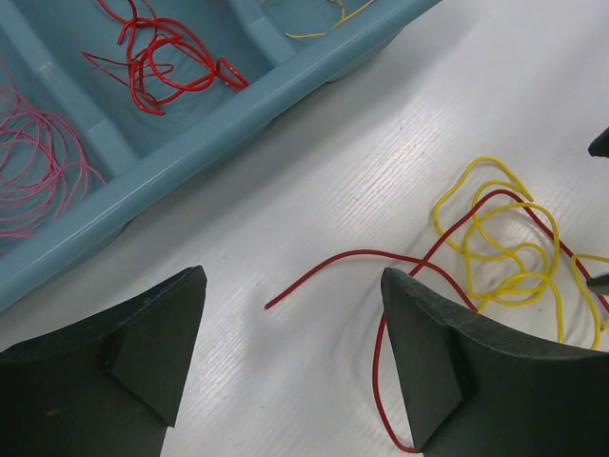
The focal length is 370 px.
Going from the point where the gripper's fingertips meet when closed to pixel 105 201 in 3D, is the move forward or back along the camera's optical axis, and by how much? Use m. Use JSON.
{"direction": "forward", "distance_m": 0.025}

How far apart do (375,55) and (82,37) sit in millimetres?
225

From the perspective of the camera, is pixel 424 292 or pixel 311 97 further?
pixel 311 97

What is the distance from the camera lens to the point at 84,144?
9.41 inches

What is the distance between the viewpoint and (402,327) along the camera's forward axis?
121mm

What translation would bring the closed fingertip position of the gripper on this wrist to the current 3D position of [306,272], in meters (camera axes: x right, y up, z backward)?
(0.006, -0.011, -0.110)

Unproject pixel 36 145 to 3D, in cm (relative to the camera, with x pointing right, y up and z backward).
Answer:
(-19.5, 6.4, -26.6)

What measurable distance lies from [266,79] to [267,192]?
0.095 meters

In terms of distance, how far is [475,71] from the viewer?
0.959ft

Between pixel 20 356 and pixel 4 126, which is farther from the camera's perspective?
pixel 4 126

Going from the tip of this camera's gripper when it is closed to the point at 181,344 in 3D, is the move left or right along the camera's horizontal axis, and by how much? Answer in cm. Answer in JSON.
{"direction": "left", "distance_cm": 3.6}

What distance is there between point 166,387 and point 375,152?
0.219 metres

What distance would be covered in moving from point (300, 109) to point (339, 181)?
6.4 centimetres

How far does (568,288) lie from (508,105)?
14.3 centimetres

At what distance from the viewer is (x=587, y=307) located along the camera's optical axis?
256mm

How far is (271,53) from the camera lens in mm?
235

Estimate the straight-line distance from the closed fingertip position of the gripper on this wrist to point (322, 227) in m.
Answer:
0.119

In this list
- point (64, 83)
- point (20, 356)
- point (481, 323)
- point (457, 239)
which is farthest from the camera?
point (457, 239)

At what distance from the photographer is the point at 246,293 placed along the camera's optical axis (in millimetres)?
256

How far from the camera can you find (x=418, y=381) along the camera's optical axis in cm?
10.5

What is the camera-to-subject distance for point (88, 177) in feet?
0.840

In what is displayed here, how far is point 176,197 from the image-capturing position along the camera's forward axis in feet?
0.884

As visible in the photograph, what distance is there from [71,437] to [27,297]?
0.776 feet

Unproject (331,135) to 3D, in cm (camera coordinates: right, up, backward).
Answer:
(1.8, 7.4, -28.0)

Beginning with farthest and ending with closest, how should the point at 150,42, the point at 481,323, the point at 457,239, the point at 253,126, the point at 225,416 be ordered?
the point at 150,42 > the point at 457,239 > the point at 225,416 > the point at 253,126 > the point at 481,323

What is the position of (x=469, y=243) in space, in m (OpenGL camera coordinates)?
(0.116, -0.007, -0.264)

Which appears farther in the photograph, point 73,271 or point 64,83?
point 73,271
